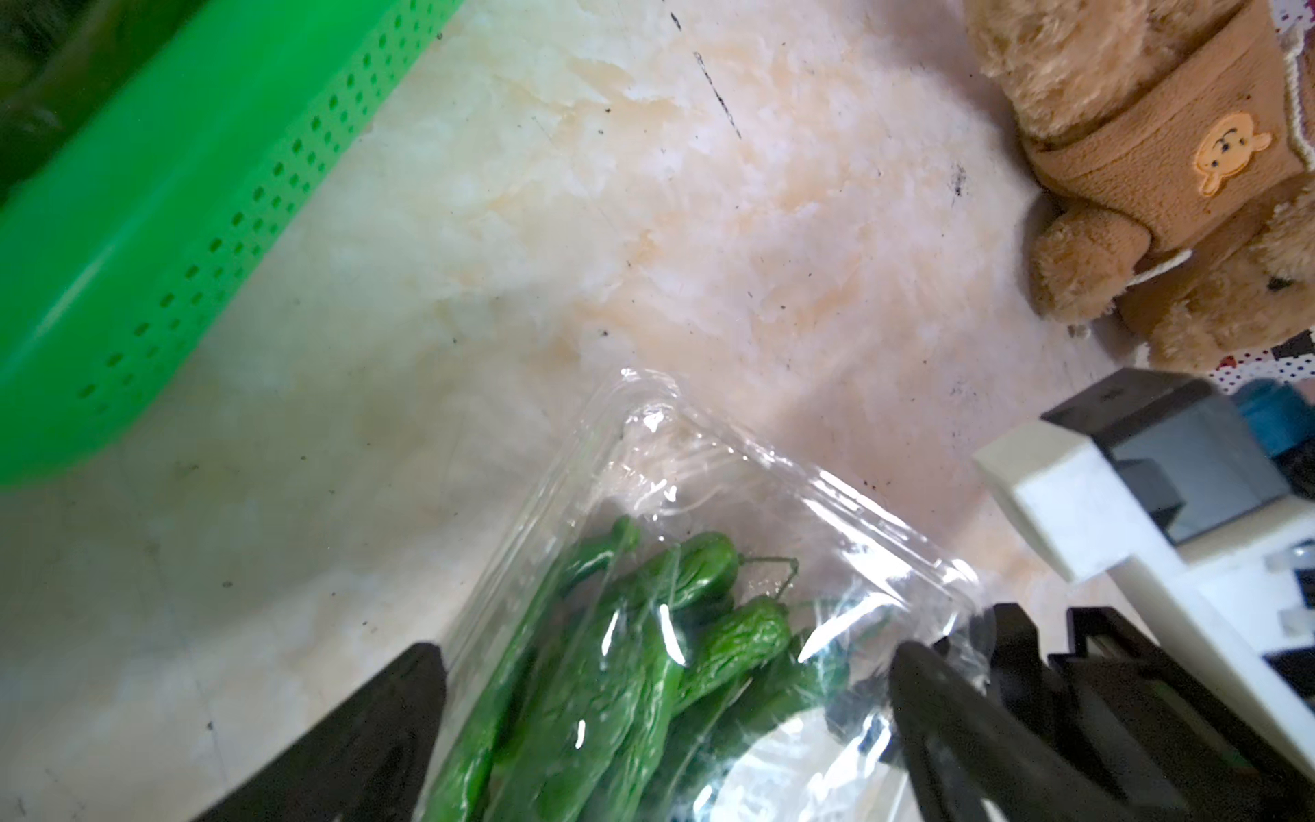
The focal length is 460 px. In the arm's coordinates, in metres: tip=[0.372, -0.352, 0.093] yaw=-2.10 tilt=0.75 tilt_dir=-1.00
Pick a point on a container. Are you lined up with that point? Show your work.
Container: at (522, 649)
Going straight down, the gripper lands at: (575, 595)
Gap right in the picture ≈ -0.021 m
Gap up in the picture ≈ -0.009 m
Picture right, in the arm's axes = (cos(yaw), sin(yaw)) = (cos(-2.10), sin(-2.10)) = (-0.505, -0.863)
Picture up, in the arm's axes = (-sin(yaw), cos(yaw)) = (0.863, -0.505)
Move = gap right · picture right + gap up · picture up = -0.021 · (-0.505, -0.863) + (-0.009) · (0.863, -0.505) = (0.003, 0.023) m
Goal = tip + move = (0.372, -0.352) + (0.003, 0.023) = (0.375, -0.329) m
Distance to move = √(0.003² + 0.023²) = 0.023 m
Lined up (within 0.02 m)? 0.023 ≥ 0.02, so no
